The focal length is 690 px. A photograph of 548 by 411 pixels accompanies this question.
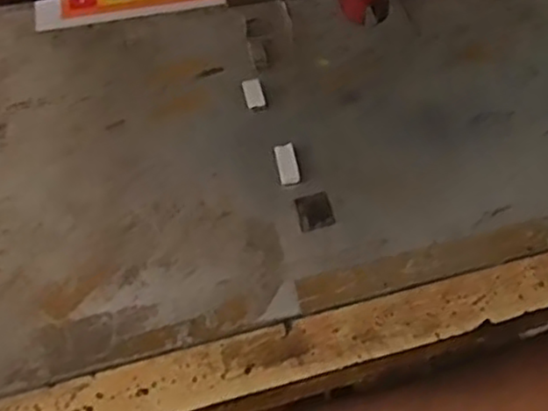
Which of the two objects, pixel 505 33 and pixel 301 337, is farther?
pixel 505 33

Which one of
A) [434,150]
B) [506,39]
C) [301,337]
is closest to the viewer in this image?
[301,337]

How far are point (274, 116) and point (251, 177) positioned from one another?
5.2cm

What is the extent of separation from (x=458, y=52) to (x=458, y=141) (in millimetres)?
88

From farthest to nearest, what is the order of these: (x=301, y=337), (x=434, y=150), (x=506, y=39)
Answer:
(x=506, y=39)
(x=434, y=150)
(x=301, y=337)

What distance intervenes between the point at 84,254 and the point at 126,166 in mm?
66

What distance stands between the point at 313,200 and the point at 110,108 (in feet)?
0.53

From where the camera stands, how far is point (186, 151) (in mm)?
480

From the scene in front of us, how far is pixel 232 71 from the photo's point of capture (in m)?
0.52

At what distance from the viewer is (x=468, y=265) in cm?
42.3

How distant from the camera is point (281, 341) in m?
0.41

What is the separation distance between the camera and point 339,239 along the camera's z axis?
43.7 centimetres

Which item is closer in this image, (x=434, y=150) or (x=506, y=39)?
(x=434, y=150)

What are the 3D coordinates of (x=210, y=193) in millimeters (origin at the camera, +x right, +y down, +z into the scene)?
(-38, -9, 461)

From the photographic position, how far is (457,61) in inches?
19.74

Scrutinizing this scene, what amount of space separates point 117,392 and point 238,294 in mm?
80

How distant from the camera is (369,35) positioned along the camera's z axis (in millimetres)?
525

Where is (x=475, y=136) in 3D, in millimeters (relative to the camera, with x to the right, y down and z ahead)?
(141, -48, 467)

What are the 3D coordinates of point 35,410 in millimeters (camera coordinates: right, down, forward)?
(-121, 106, 406)

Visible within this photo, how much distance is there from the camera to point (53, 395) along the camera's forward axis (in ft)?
1.34

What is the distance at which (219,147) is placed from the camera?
0.48m

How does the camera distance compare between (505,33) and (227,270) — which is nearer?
(227,270)

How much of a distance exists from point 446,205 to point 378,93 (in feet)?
0.33
